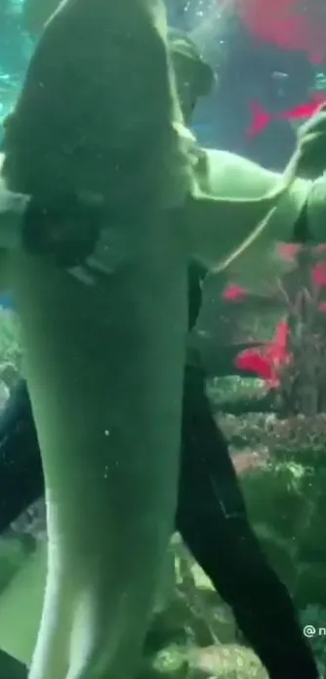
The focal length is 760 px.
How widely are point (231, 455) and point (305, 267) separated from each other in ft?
1.04

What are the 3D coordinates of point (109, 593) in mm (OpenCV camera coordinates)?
(-80, 383, 1163)

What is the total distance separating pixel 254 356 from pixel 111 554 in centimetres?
37

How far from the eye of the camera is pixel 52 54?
3.46 feet

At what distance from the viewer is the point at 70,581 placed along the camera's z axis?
3.83ft

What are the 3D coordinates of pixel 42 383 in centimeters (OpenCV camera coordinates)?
(-18, 7, 115)

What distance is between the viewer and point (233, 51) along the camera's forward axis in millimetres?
1185

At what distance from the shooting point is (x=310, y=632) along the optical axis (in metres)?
1.21

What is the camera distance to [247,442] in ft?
3.97

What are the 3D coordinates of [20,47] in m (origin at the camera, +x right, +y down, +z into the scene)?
(-0.21, -0.44, 1.12)

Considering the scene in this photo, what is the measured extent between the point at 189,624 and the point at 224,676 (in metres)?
0.10

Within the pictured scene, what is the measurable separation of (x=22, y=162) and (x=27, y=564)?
0.61 metres

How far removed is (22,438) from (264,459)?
38 cm

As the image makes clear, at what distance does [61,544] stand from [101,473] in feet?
0.42

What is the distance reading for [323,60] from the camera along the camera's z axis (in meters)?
1.19

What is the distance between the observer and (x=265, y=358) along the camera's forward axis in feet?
3.98

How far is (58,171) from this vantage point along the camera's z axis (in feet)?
3.53

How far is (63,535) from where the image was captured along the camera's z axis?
3.82 feet
